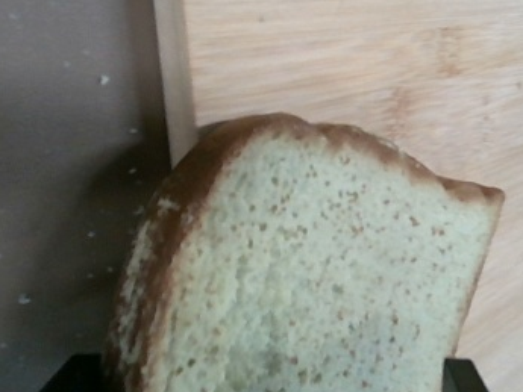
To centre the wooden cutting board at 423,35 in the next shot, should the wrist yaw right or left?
right

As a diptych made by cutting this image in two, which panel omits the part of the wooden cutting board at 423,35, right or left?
left

